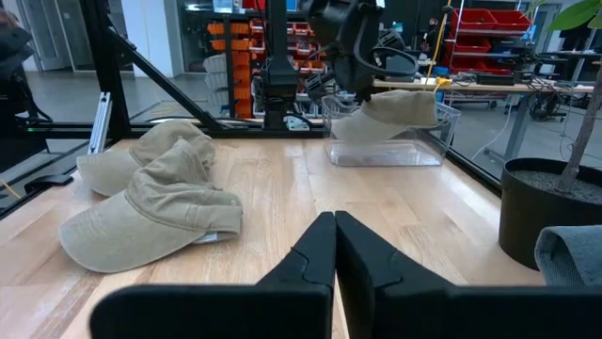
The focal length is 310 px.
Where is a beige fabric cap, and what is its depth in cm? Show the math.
Pixel: (398, 109)
Edges: (331, 129), (435, 103)
Size in pixels = √((435 - 331)² + (129 - 103)²) = 107 px
Real size ≈ 19.2 cm
Depth = focal length × real size / size in pixels = 310 × 19.2 / 107 = 55.6 cm
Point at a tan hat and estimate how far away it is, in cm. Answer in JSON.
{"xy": [107, 169], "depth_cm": 45.7}
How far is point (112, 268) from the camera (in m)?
0.31
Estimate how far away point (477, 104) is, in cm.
438.0
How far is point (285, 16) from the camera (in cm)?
64.3
